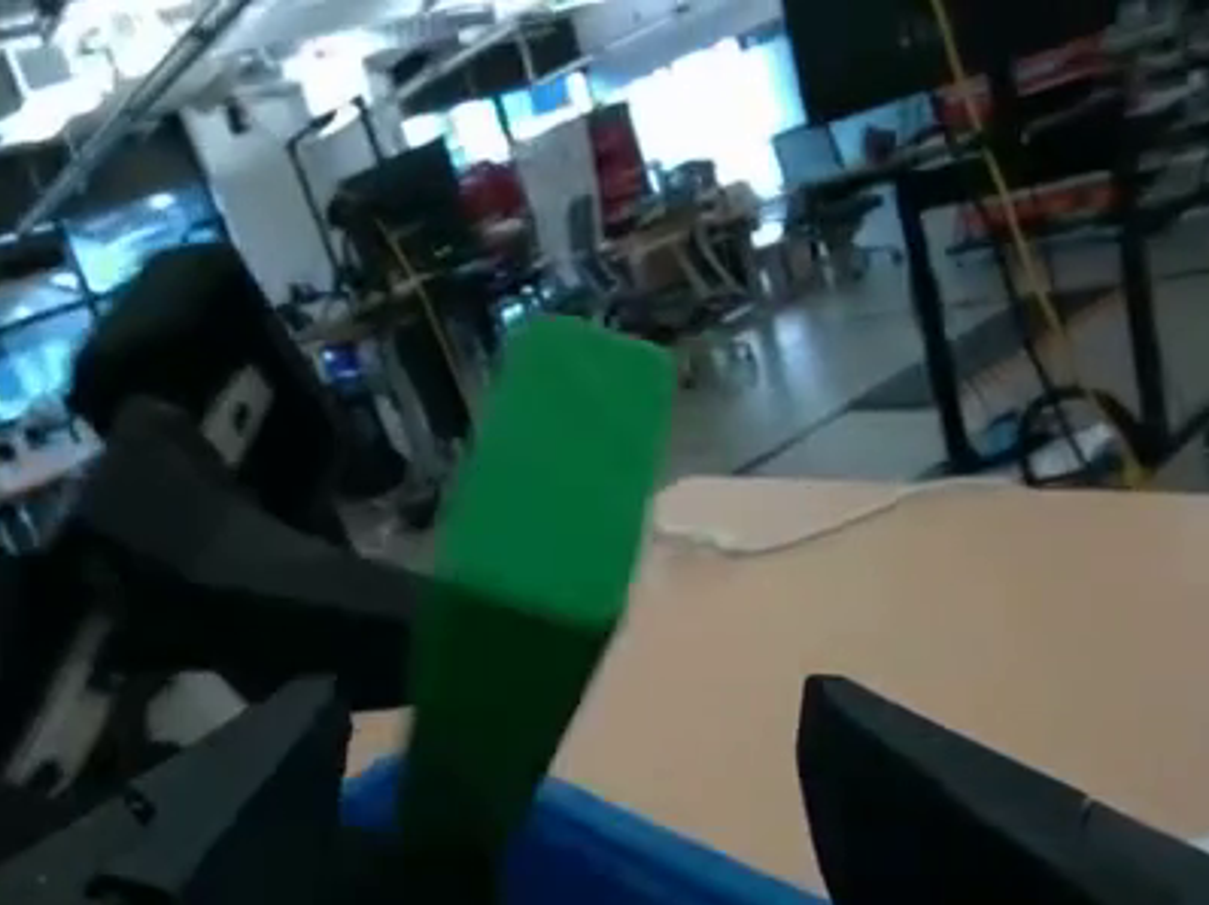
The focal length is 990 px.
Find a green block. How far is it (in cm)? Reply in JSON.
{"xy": [551, 490], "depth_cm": 8.3}
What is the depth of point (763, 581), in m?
1.036
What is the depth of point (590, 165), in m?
5.638
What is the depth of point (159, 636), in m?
0.172
